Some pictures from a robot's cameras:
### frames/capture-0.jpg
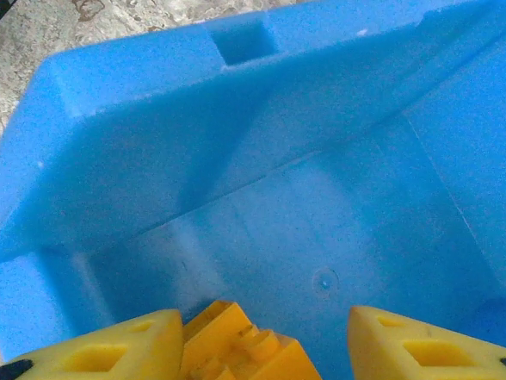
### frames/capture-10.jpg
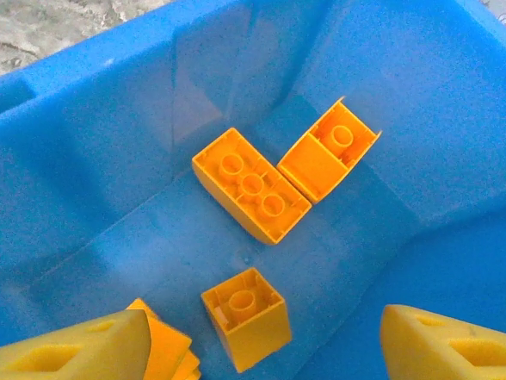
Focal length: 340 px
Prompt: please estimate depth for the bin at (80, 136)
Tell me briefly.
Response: It's about 106 millimetres away.

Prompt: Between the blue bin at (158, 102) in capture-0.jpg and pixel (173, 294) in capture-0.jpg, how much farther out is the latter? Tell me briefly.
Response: Pixel (173, 294) in capture-0.jpg sits 92 millimetres further back.

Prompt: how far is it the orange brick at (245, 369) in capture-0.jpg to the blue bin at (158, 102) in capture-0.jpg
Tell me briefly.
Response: It comes to 79 millimetres.

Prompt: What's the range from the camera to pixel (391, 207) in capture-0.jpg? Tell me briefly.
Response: It's 196 millimetres away.

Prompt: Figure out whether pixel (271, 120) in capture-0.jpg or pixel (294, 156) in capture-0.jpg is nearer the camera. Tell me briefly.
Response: Pixel (271, 120) in capture-0.jpg is in front.

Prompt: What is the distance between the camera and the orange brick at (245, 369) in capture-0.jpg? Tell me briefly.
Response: It's about 96 millimetres away.

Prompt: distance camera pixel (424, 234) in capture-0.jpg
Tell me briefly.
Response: Pixel (424, 234) in capture-0.jpg sits about 198 millimetres away.

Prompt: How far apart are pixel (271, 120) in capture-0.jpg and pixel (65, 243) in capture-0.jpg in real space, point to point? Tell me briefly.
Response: Somewhere around 71 millimetres.

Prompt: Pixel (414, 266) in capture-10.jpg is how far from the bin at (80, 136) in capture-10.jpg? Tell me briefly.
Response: Just about 171 millimetres.

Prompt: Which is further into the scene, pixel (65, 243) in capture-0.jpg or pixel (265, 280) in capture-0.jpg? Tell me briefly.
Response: Pixel (265, 280) in capture-0.jpg is deeper.

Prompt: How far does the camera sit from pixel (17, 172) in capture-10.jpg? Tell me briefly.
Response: Maybe 97 millimetres.

